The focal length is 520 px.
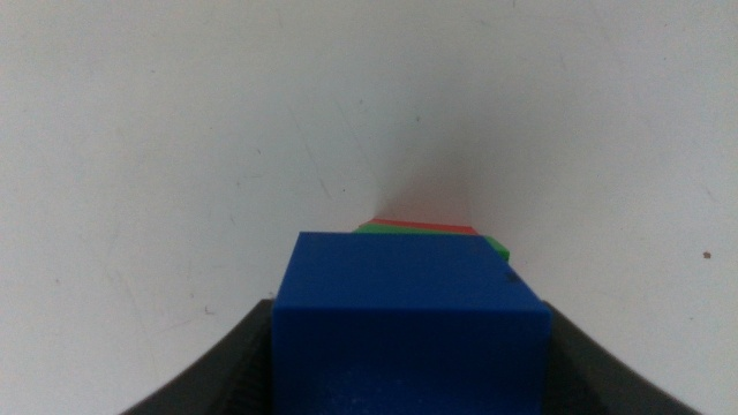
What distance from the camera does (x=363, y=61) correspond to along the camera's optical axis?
257 mm

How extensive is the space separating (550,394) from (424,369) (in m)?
0.026

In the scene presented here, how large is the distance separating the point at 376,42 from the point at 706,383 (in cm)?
22.6

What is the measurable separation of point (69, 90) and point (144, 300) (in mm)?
112

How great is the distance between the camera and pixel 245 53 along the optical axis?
26.0 centimetres

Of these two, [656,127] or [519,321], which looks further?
[656,127]

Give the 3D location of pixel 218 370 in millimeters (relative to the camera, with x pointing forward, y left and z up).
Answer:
(86, 24, -27)

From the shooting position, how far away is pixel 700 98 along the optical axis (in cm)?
24.6

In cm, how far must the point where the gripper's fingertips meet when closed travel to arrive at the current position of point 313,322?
2.1

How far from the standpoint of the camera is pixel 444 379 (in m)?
0.114

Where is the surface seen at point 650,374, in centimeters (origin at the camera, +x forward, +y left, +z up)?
(24.7, -13.7, -7.7)

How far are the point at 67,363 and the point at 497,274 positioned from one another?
0.757 feet

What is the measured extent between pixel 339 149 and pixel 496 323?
0.158 meters

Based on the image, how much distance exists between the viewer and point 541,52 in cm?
25.1

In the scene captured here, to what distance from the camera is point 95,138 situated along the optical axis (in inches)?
10.35

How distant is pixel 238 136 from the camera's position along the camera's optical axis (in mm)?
259

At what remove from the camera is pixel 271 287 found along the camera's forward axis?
257 mm

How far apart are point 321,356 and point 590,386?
53mm

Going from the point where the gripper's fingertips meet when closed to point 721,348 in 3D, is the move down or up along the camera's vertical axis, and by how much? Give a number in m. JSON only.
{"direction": "down", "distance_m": 0.033}

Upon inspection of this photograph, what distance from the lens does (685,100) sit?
247 mm

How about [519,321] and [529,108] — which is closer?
[519,321]

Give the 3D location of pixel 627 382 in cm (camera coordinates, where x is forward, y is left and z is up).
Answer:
(8.3, -4.2, -2.7)

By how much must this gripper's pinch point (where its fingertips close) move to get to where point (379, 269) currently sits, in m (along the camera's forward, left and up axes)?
(0.021, 0.002, 0.016)

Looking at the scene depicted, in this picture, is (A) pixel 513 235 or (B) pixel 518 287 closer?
(B) pixel 518 287

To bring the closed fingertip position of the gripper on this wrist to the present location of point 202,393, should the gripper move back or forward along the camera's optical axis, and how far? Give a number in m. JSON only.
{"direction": "back", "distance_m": 0.039}
